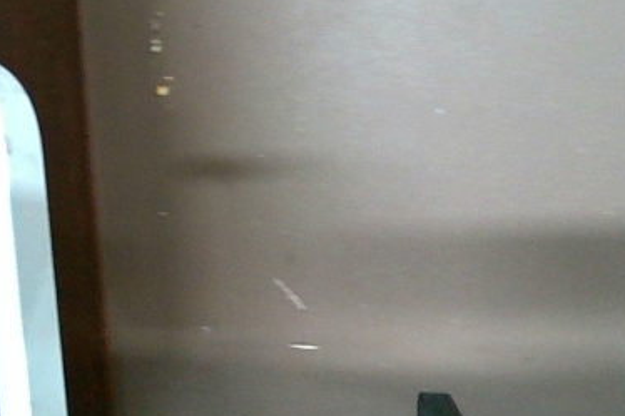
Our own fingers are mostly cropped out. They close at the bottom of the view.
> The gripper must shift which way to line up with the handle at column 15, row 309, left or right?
left
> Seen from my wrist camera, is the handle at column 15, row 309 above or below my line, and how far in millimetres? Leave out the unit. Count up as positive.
38
